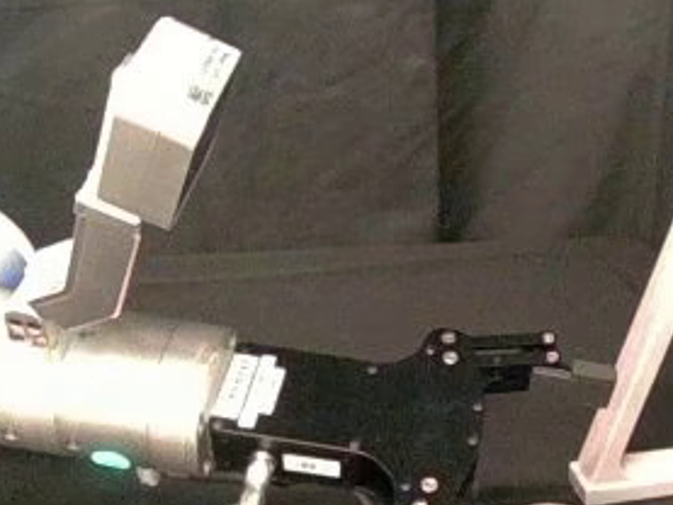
Between the point at column 154, row 423 and the point at column 562, row 27, the one closer to the camera is the point at column 154, row 423.
Between the point at column 312, row 86 and the point at column 443, row 503, the one that comes first in depth is the point at column 443, row 503.
In this image, the depth of the point at column 453, row 341 is roughly 377 mm.
Between the point at column 491, row 268 and the point at column 642, row 379, the one more in the foreground is the point at column 642, row 379.
A straight line from the point at column 453, row 341 to the point at column 642, row 379 would be 133 mm long.
